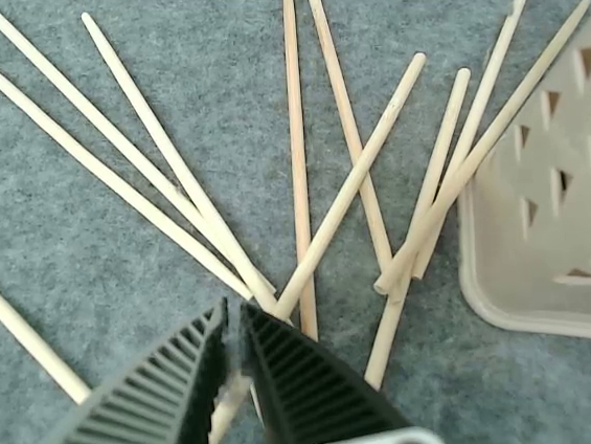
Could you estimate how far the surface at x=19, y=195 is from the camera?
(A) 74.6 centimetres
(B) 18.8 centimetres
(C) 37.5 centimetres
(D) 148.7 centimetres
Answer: B
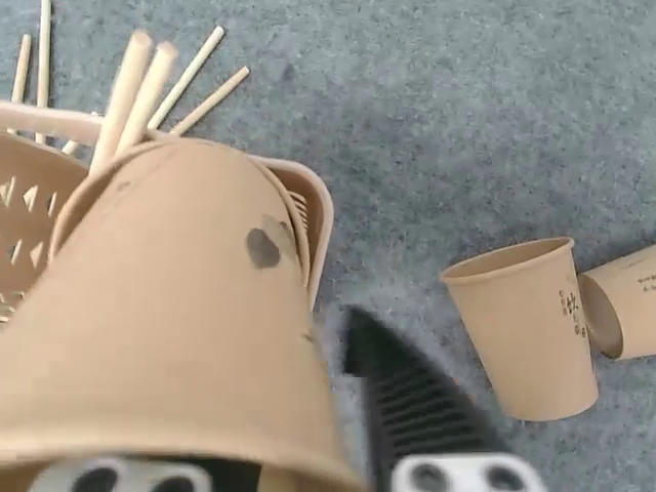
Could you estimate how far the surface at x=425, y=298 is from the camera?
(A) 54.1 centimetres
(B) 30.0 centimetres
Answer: B
